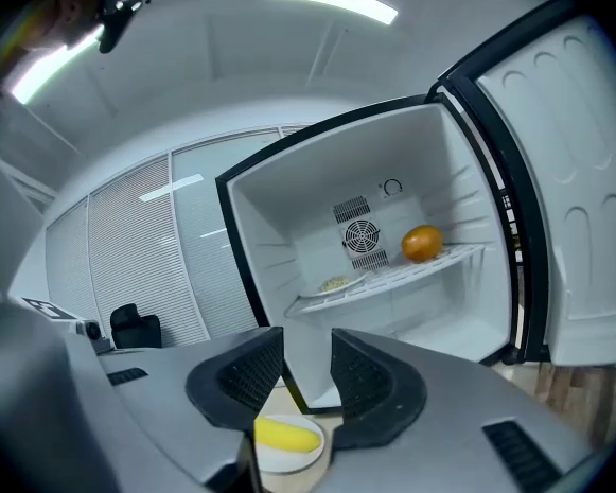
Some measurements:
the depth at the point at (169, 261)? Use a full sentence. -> The depth of the point at (169, 261) is 100.7 cm.
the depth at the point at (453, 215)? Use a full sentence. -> The depth of the point at (453, 215) is 23.9 cm.
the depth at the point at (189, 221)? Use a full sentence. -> The depth of the point at (189, 221) is 110.0 cm.
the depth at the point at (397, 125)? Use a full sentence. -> The depth of the point at (397, 125) is 19.7 cm.
